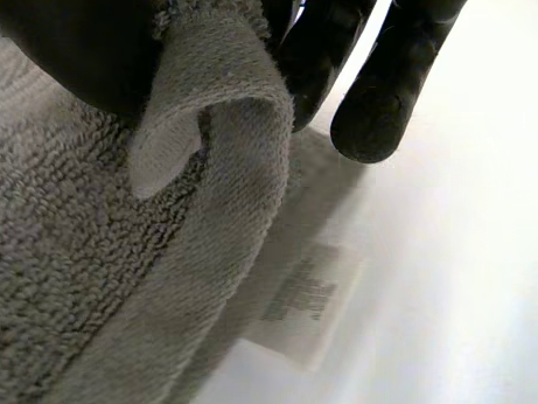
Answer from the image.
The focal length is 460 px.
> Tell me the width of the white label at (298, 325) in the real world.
2.1 centimetres
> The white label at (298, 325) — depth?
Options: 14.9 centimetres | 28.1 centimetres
14.9 centimetres
